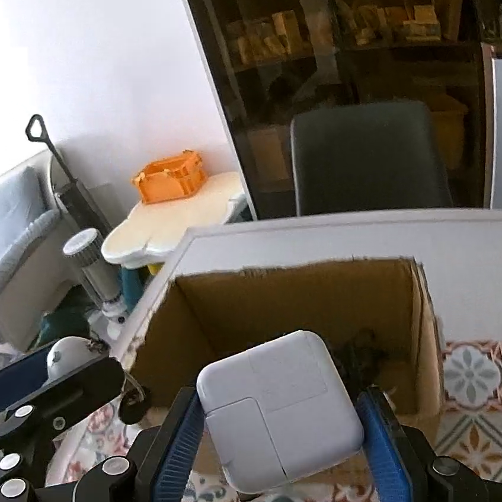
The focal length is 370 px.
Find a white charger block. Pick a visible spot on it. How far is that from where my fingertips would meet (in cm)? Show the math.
Where the fingertips would meet: at (283, 404), depth ≈ 12.9 cm
White charger block: at (282, 420), depth ≈ 9.9 cm
Forward = object depth - fingertip depth = 9.9 - 12.9 = -3.0 cm
Right of the fingertips ≈ 0.0 cm
Down from the fingertips ≈ -0.4 cm
Total distance = √(forward² + right² + down²) = √((-3.0)² + 0.0² + (-0.4)²) = 3.0 cm
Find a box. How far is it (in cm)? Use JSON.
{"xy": [213, 316], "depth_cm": 37.5}
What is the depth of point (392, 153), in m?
0.815
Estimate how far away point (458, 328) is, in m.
0.407
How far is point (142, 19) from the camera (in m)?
1.125
